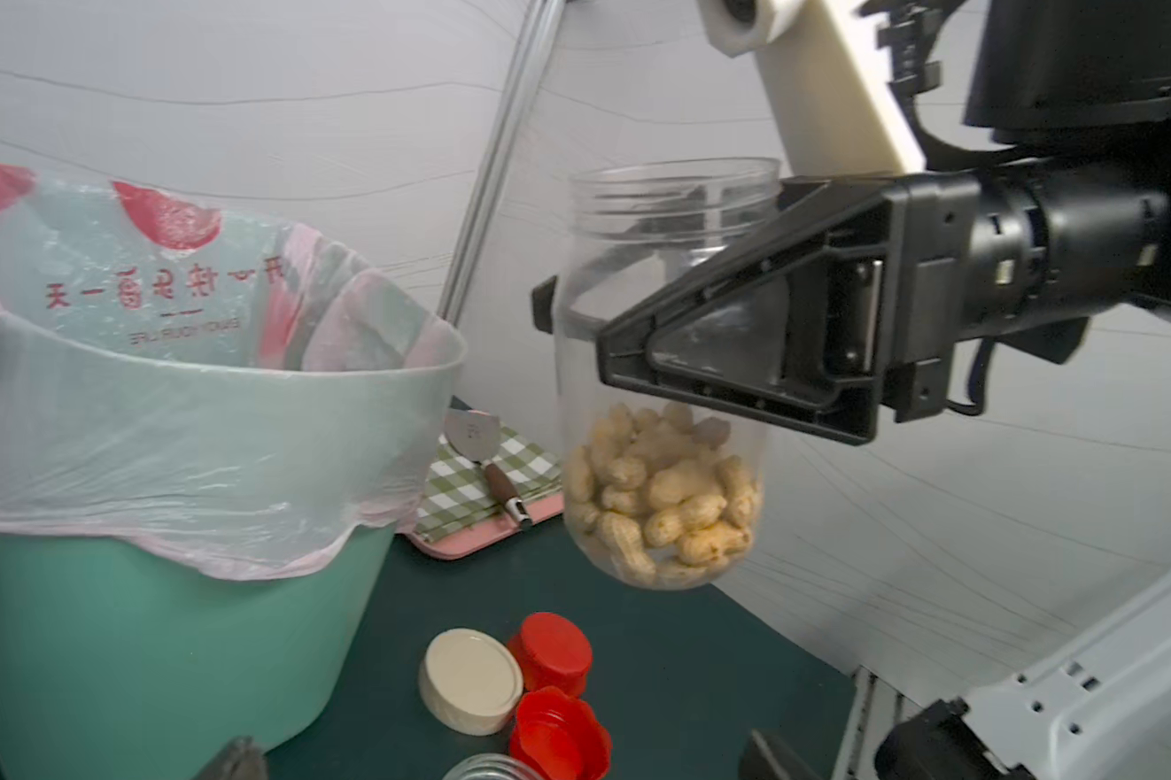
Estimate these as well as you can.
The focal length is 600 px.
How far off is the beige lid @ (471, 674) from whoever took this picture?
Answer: 17.9 in
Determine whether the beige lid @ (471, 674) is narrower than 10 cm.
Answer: yep
